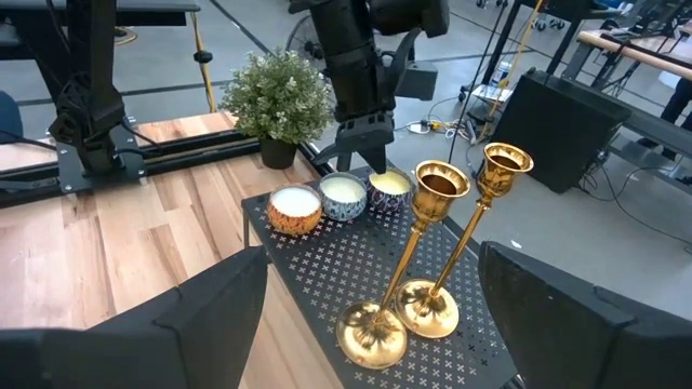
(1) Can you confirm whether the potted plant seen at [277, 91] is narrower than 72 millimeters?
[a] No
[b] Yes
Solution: a
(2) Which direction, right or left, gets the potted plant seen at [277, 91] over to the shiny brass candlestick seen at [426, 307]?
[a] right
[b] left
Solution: a
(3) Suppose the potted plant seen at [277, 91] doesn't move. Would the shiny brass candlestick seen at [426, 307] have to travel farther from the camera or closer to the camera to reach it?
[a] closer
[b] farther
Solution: b
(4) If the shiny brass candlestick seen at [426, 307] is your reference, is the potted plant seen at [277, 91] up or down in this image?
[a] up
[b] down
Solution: a
